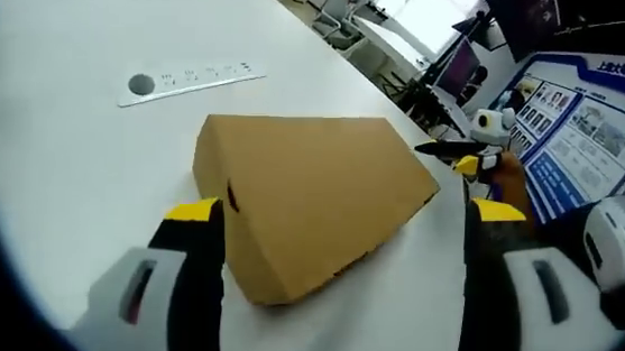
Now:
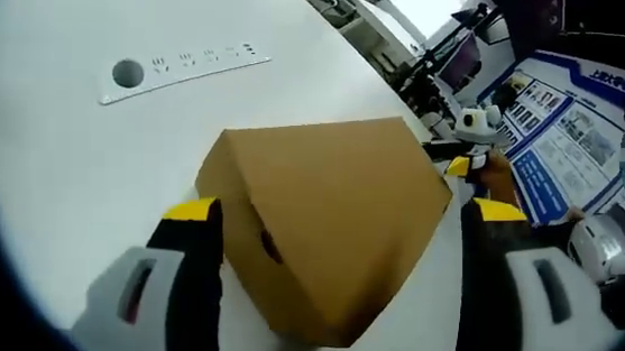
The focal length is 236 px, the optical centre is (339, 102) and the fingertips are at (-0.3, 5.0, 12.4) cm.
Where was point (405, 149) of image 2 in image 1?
[387, 143]
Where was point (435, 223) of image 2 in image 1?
[415, 209]
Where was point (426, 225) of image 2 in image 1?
[403, 209]
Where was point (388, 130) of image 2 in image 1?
[371, 127]
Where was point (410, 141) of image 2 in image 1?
[392, 137]
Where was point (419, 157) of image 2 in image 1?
[401, 151]
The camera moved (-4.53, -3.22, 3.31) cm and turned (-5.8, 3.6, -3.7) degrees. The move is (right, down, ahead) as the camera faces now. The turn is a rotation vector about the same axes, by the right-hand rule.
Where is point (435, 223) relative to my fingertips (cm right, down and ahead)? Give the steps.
Same point in image 1: (415, 209)
Lens distortion: too large to triangulate
Estimated depth ≈ 23.7 cm
Right of the camera ≈ 11.5 cm
Down from the camera ≈ 14.4 cm
Offset = (right, down, depth) - fingertips = (11.5, 14.4, 23.7) - (-0.3, 5.0, 12.4) = (11.8, 9.4, 11.3) cm
Would the fingertips close on that exact spot? no
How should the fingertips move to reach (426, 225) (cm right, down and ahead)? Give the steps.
Same point in image 1: (403, 209)
Lens distortion: too large to triangulate
Estimated depth ≈ 21.9 cm
Right of the camera ≈ 9.5 cm
Down from the camera ≈ 13.4 cm
Offset = (right, down, depth) - fingertips = (9.5, 13.4, 21.9) - (-0.3, 5.0, 12.4) = (9.8, 8.4, 9.5) cm
Would the fingertips close on that exact spot? no
